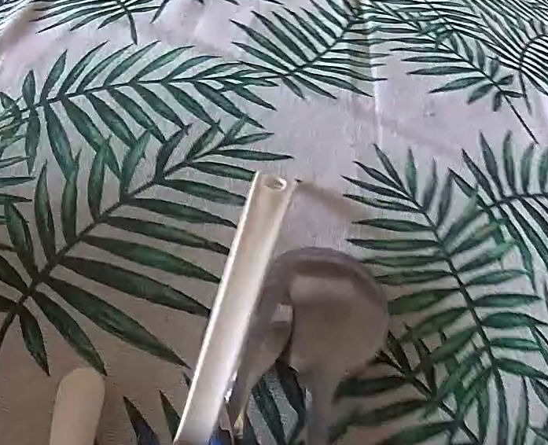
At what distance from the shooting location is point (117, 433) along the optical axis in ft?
0.412

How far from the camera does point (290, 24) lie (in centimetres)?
24.8

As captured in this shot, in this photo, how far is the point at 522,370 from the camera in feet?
0.506

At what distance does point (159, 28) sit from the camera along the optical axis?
235mm

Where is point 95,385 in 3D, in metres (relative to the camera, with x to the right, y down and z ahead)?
(-0.053, 0.048, 0.132)

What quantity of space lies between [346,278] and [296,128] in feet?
0.236

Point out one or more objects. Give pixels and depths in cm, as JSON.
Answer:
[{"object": "grey strainer-like utensil", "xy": [325, 317], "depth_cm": 15.2}, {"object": "white spoon", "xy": [226, 317], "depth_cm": 13.5}]

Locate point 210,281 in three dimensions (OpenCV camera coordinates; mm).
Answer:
(-21, 19, 157)

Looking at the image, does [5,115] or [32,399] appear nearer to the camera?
[32,399]

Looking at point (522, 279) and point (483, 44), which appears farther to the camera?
point (483, 44)

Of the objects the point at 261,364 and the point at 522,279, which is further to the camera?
the point at 522,279

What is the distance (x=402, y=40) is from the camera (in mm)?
254

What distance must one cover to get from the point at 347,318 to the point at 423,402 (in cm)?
3.7

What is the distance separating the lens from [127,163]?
0.181m

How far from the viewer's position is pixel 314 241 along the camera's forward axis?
6.73 inches

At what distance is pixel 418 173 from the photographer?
197 millimetres

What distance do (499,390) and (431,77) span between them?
0.158m

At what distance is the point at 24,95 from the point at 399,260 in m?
0.177
